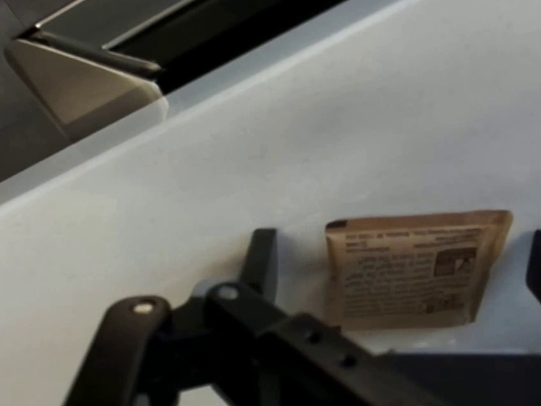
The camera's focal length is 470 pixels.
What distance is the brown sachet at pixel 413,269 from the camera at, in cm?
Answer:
15
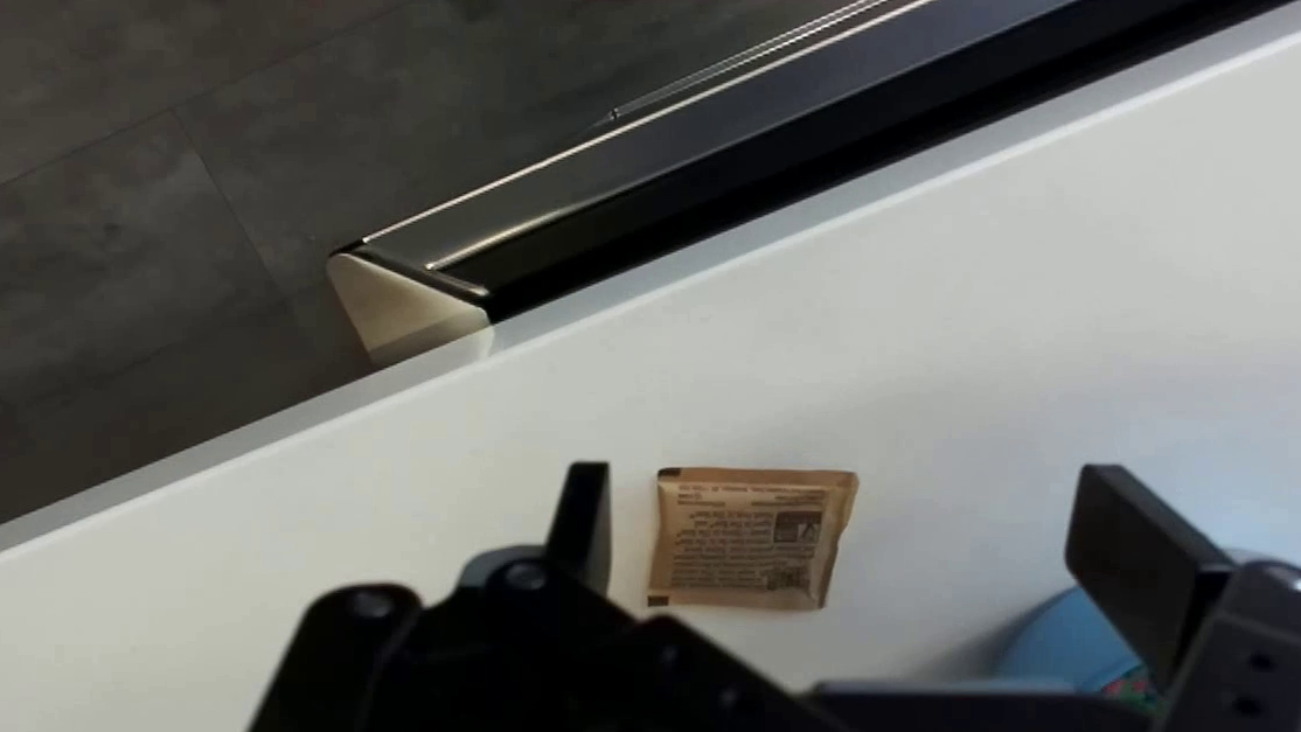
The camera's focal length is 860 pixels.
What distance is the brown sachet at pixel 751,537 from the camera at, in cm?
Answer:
26
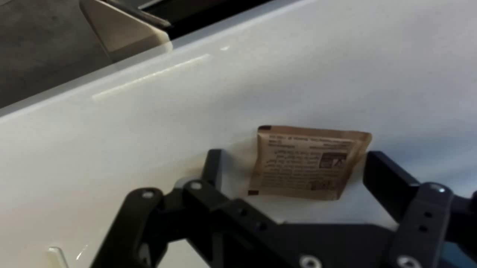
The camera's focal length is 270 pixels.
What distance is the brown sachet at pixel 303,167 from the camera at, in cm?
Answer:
15
